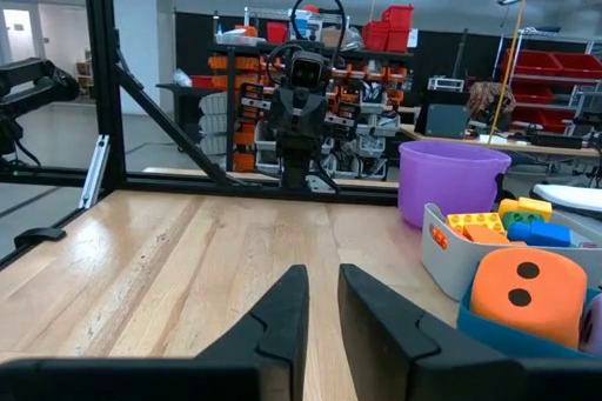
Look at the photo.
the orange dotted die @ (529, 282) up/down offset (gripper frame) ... Down by 11 cm.
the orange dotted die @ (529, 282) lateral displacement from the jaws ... Right by 20 cm.
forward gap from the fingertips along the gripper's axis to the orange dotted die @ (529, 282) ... 18 cm.
